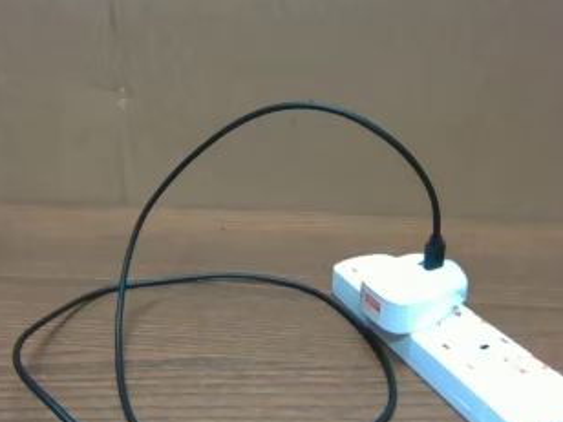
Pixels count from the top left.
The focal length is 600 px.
Input: how far away is point column 426, row 415 from the camera in this shot
Output: 0.360 m.
Input: Report the depth value at point column 328, row 121.
Output: 0.606 m.
Input: Depth reading at point column 0, row 203?
Output: 0.636 m.
Input: Please identify which of point column 201, row 190 and point column 205, row 362 is nearest the camera.
Output: Point column 205, row 362.
Input: depth from camera for point column 364, row 106
Output: 0.599 m.
Input: Checking: how far is point column 300, row 355 from my camera right now?
Output: 0.410 m.
Input: How much distance lies between point column 300, row 355 and point column 426, row 415, point to point?
Output: 0.093 m.
